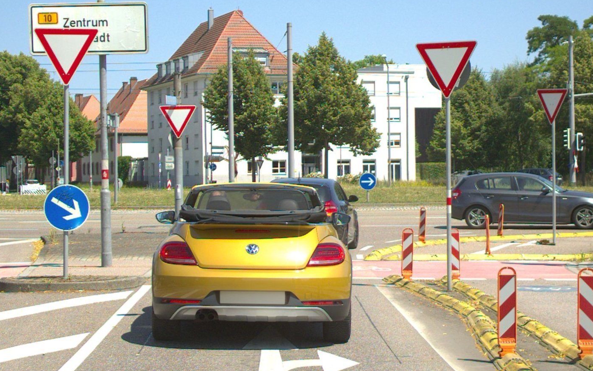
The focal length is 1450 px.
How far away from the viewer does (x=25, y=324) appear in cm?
1449

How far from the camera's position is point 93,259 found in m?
25.0

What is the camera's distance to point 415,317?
617 inches

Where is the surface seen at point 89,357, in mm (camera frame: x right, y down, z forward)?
(-1707, 1409, 11976)

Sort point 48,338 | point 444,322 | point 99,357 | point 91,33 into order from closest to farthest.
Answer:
1. point 99,357
2. point 48,338
3. point 444,322
4. point 91,33

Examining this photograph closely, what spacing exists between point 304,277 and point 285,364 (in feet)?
2.89

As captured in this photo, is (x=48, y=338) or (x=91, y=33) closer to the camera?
(x=48, y=338)

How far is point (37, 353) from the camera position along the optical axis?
1216 cm

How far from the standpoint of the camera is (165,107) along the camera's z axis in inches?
1309

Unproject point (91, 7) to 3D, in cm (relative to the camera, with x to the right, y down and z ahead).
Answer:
(-322, -277, 2281)

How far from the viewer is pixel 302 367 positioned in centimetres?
1156

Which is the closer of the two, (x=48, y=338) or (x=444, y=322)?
(x=48, y=338)

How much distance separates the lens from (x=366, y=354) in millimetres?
12475

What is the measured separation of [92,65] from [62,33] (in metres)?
0.57

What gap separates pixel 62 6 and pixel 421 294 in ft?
25.8

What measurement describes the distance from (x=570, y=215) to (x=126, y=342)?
24244mm

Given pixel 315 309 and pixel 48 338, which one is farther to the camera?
pixel 48 338

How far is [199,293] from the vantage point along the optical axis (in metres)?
12.3

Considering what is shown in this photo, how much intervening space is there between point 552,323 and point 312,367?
3531 mm

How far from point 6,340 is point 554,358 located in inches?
194

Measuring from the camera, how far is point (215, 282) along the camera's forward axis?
40.0ft

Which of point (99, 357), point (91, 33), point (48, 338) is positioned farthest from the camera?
point (91, 33)

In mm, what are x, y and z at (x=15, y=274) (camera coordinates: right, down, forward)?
(-4261, 1333, 22041)
